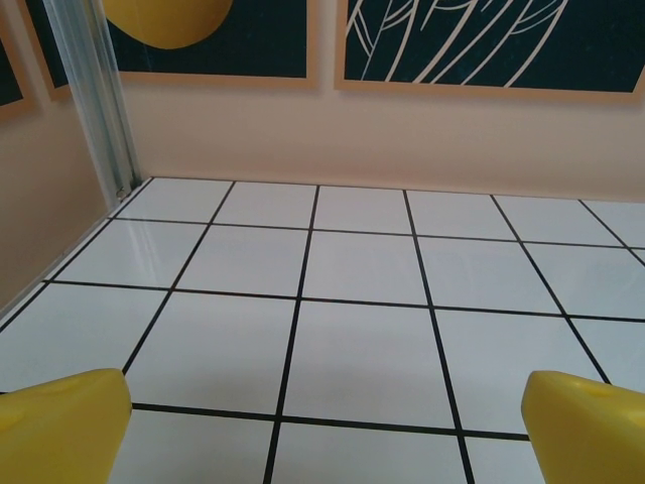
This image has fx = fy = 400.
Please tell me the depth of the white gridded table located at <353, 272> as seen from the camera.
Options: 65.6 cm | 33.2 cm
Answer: 33.2 cm
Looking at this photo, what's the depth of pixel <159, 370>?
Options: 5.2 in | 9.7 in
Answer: 9.7 in
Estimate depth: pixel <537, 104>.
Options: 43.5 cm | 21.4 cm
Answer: 43.5 cm
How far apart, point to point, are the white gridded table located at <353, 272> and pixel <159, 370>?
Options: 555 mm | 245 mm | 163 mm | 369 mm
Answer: 163 mm
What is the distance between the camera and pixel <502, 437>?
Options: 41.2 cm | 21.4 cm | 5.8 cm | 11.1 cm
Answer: 21.4 cm
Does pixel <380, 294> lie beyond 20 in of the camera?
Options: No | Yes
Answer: No
